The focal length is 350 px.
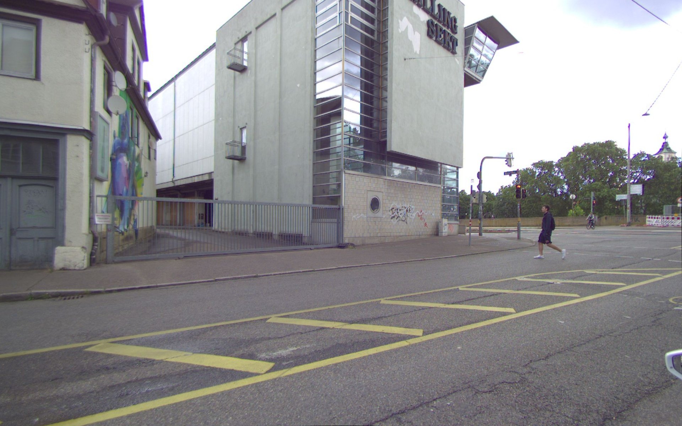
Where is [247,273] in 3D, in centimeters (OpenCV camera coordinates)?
(-259, 149, 941)

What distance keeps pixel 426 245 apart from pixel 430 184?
7.83 m

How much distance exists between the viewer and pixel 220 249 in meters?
12.9

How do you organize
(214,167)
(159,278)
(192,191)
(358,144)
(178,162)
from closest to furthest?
1. (159,278)
2. (358,144)
3. (214,167)
4. (178,162)
5. (192,191)

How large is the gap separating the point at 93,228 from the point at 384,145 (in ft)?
43.8

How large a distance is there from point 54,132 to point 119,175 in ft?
16.5

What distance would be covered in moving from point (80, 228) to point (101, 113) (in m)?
4.08

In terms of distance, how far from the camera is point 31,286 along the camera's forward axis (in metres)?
7.06

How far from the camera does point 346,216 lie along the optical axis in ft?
58.5

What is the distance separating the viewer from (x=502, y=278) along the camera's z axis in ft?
26.3

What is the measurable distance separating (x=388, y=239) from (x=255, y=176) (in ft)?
32.2

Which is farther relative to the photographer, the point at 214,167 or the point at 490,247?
the point at 214,167

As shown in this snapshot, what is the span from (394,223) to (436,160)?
5.02m

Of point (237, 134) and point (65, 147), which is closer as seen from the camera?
point (65, 147)

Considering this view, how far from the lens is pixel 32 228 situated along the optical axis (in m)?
9.23

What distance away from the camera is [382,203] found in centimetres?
1990

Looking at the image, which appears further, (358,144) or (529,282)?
(358,144)

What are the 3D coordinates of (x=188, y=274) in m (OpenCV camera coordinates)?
(-3.97, 1.46, 8.95)

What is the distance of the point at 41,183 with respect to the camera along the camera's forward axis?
932cm

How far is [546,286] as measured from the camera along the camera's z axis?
7130 mm

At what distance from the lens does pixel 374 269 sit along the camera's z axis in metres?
9.84

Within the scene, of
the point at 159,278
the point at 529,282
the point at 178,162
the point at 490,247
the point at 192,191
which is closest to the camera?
the point at 529,282

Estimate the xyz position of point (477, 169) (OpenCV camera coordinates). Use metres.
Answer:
(10.05, -3.30, 26.33)
